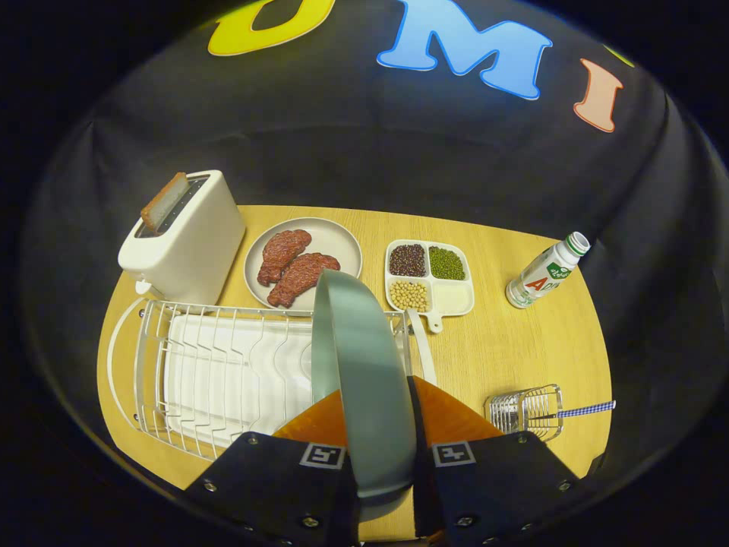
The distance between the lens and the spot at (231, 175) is 0.505 m.
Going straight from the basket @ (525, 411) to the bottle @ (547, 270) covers 0.244 m.
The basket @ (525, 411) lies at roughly 0.208 m from the camera.
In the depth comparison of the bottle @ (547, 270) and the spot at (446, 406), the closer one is the spot at (446, 406).
